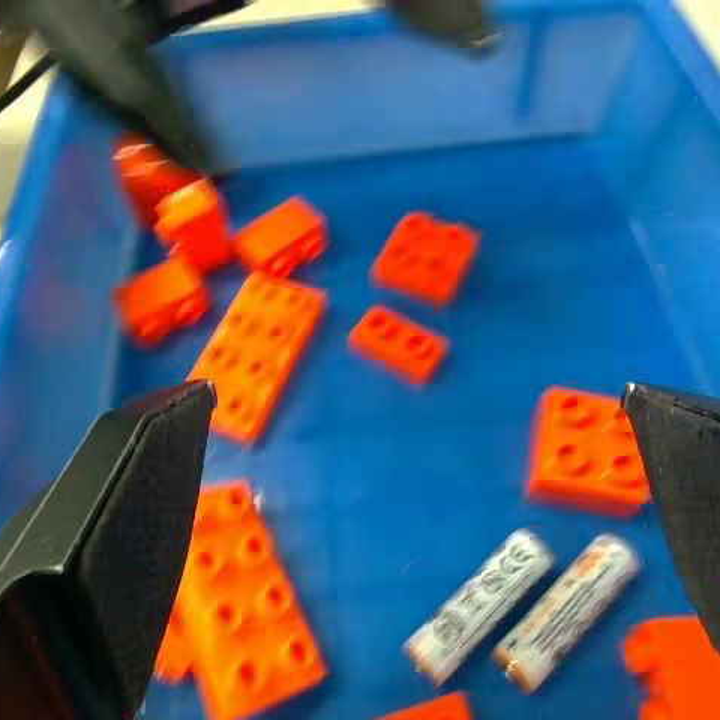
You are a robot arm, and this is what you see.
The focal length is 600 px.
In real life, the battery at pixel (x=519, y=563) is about 0.051 m long.
